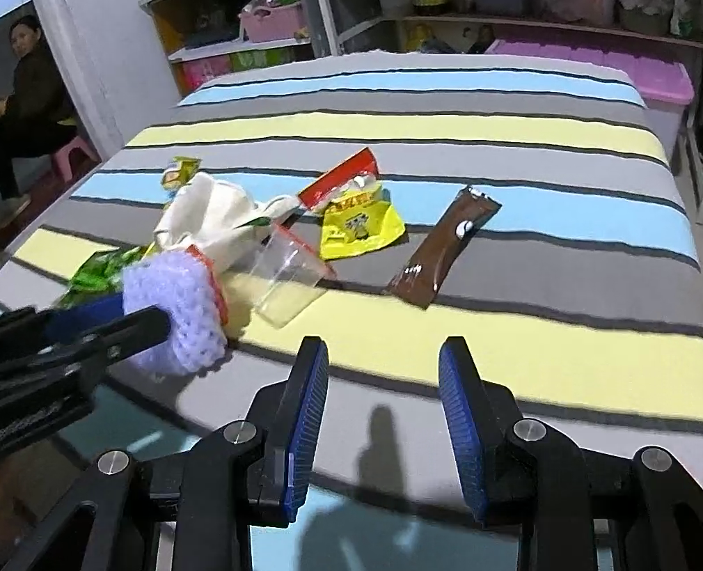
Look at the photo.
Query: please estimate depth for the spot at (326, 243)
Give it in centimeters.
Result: Roughly 25.9 cm
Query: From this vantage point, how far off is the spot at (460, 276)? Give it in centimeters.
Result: Roughly 22.0 cm
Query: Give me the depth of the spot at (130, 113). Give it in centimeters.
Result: Roughly 131.6 cm
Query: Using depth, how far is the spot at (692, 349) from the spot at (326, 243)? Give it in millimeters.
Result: Roughly 213 mm
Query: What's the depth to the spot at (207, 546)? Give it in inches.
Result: Roughly 2.1 in
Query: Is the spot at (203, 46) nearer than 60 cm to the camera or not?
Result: No
